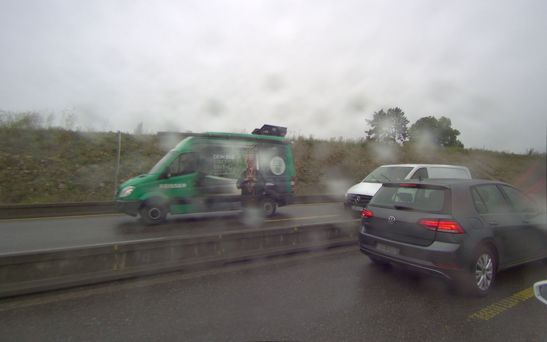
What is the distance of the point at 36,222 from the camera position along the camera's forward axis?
8339mm

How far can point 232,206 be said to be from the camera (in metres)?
9.18

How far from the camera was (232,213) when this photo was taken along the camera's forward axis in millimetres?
9212

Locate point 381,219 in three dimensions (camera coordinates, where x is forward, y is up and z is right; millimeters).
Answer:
(3573, -573, 1350)

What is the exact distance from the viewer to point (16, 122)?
750 inches

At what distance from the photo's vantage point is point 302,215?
10.1 m

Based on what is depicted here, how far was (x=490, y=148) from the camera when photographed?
53030mm

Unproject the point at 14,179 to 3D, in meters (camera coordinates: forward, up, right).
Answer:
(14.64, -0.33, -13.66)

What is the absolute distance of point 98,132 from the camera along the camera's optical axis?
21597mm

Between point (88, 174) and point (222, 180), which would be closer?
point (222, 180)

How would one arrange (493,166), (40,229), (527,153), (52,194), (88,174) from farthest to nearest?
(527,153) → (493,166) → (88,174) → (52,194) → (40,229)

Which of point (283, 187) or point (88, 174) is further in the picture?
point (88, 174)

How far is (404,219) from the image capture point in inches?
137

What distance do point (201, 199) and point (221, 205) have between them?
26.2 inches

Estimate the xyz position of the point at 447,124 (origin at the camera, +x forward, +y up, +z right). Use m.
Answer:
(79.73, 13.15, 48.94)

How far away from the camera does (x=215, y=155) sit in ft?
29.4

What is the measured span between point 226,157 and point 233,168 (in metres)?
0.41

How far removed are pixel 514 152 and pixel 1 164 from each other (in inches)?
2917

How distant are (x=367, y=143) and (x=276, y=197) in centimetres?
3111

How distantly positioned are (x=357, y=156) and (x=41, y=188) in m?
28.3

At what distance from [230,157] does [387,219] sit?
20.8ft

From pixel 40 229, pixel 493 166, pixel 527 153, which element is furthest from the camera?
pixel 527 153
